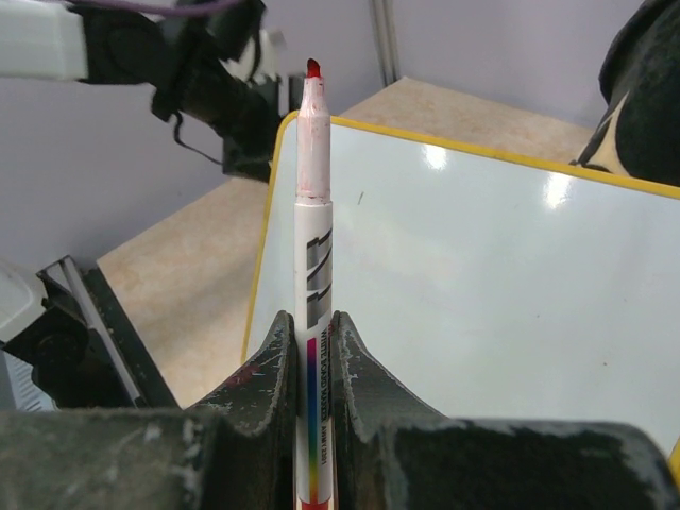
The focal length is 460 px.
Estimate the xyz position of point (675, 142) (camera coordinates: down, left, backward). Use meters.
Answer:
(-0.099, -0.296, -0.407)

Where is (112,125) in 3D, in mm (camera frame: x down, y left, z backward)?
(-203, 359, -714)

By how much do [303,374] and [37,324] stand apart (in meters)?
0.44

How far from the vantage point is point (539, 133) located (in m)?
0.73

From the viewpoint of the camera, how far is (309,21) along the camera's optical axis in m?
0.84

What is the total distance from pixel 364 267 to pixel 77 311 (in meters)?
0.32

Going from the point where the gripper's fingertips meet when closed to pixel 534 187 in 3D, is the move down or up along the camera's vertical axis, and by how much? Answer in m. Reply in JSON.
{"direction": "up", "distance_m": 0.063}

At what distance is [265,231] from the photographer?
1.429ft

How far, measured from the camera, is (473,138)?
29.85 inches

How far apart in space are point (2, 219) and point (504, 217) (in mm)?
721

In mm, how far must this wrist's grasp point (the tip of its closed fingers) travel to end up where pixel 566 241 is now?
192

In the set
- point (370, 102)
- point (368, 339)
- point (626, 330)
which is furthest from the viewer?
point (370, 102)

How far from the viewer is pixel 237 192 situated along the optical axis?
790 mm

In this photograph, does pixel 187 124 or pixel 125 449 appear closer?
pixel 125 449

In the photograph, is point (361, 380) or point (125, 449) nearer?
point (125, 449)

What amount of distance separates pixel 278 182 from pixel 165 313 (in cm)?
30.4

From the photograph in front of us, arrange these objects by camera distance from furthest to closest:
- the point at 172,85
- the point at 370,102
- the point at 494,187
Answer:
the point at 370,102
the point at 172,85
the point at 494,187

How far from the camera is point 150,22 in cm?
37.0

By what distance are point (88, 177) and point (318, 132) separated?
74.0 centimetres

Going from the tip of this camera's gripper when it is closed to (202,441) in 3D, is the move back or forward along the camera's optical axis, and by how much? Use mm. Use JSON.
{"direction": "back", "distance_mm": 116}

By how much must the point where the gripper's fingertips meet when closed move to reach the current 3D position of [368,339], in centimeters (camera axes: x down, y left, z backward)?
(4.7, -2.9, -22.5)

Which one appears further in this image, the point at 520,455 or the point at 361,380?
the point at 361,380

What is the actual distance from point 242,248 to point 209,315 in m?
0.12

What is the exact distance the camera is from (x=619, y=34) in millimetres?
524

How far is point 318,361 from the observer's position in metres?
0.12

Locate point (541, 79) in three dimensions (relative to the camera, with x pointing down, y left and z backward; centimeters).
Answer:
(-28.4, -32.5, -74.5)

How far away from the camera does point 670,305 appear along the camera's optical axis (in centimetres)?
24.7
